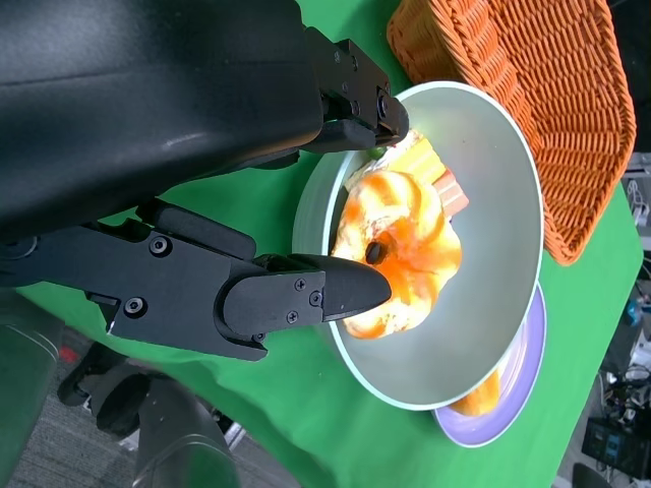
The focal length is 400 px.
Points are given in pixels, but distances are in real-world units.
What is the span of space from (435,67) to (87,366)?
32.82 inches

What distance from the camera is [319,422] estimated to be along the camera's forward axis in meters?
0.318

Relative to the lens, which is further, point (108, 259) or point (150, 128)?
point (108, 259)

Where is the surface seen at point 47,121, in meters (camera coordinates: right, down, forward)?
(-0.042, -0.018, 0.058)

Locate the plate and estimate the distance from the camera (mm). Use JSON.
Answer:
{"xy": [513, 406], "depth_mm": 447}

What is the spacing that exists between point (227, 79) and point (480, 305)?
0.291 m

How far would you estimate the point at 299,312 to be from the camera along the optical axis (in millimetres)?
125

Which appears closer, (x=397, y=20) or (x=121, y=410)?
(x=397, y=20)

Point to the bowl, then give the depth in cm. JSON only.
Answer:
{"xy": [489, 153], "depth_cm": 29.3}

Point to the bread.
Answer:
(402,250)

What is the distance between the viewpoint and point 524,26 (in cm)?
38.0

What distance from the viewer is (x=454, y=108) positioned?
258 mm

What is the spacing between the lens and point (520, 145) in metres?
0.277

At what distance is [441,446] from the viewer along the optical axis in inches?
16.12

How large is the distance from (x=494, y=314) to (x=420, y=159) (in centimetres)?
13.7

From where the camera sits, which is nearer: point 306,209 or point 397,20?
point 306,209

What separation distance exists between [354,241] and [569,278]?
0.446 meters

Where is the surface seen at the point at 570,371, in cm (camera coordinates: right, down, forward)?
(33.7, 17.9, 56.2)

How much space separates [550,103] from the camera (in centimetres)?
41.6

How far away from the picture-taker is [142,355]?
0.242m
